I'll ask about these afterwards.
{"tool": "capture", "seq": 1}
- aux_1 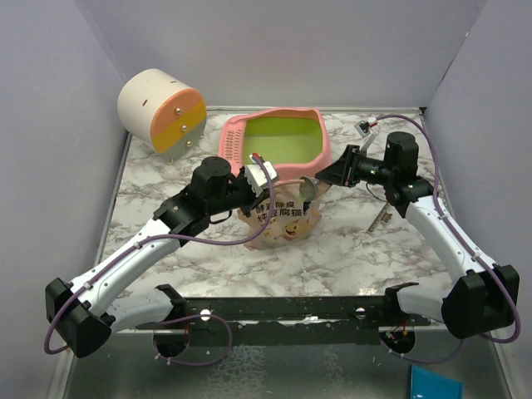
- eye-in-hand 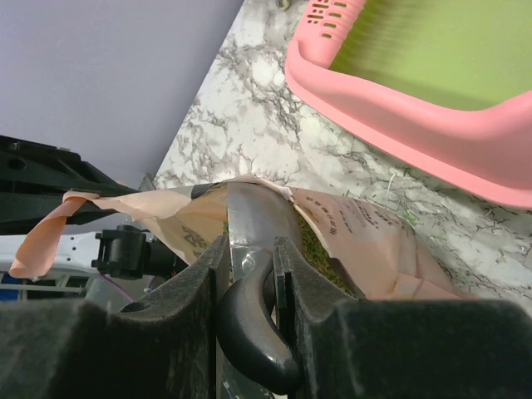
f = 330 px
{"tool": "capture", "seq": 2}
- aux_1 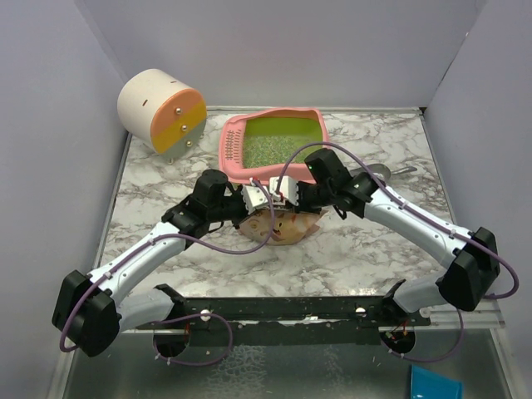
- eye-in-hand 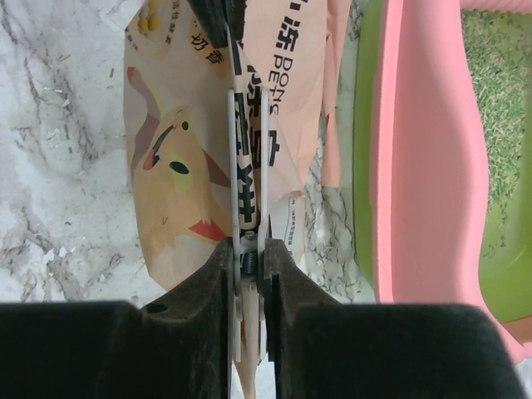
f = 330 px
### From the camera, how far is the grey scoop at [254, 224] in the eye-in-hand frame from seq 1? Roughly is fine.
167 mm

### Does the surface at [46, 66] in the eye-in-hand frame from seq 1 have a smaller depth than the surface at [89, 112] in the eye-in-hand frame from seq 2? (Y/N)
N

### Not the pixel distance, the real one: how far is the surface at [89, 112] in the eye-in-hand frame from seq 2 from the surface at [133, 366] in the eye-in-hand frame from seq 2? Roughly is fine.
271 mm

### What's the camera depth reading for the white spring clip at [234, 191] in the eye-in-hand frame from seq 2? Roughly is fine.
137 mm

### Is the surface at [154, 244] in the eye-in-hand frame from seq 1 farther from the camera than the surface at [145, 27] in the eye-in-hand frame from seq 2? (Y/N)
Y

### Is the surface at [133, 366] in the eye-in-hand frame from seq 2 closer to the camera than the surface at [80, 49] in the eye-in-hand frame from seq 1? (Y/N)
Y

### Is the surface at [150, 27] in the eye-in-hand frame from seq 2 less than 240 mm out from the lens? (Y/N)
Y

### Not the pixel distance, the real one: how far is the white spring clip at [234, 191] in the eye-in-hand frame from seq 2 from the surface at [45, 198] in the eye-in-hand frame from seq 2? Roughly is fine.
202 mm

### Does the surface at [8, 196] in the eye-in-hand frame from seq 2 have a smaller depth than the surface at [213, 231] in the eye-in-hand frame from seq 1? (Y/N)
N

